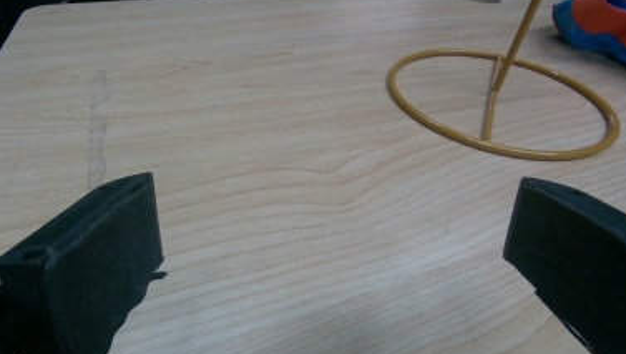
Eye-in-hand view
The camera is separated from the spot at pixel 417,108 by 10 inches.
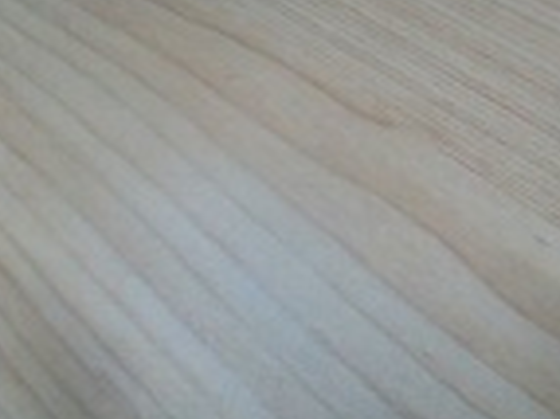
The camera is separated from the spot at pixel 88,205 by 6 inches.
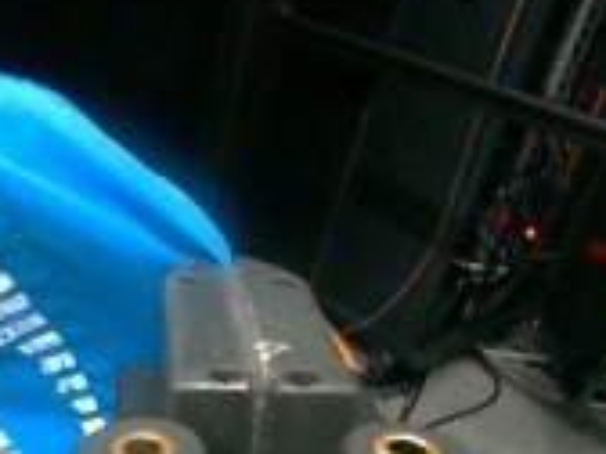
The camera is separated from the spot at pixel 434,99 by 62 inches.
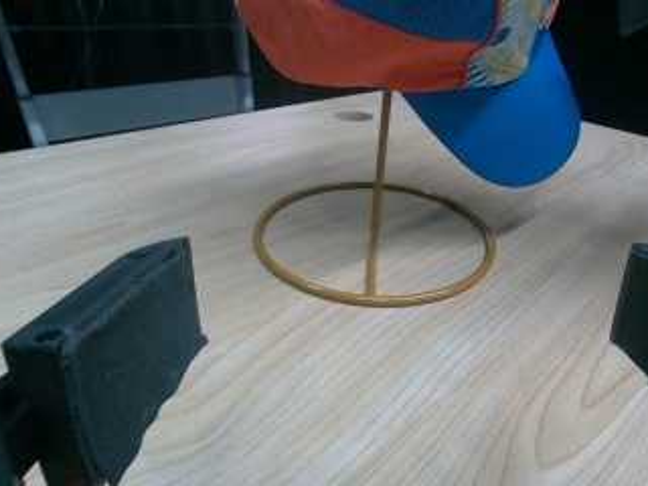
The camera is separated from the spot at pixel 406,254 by 11 inches.
